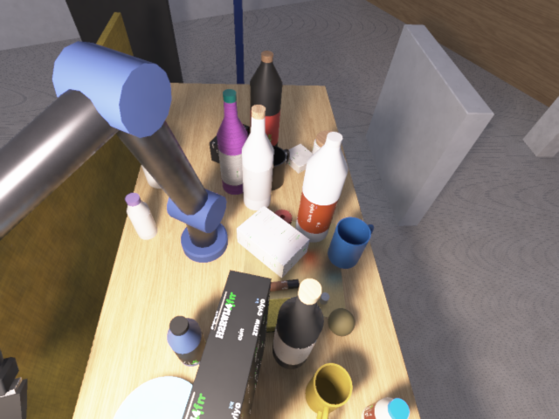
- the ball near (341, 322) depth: 65.9 cm
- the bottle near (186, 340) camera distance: 54.3 cm
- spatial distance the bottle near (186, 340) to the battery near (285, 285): 26.3 cm
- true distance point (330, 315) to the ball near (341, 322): 3.1 cm
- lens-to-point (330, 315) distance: 68.2 cm
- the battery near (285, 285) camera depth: 73.9 cm
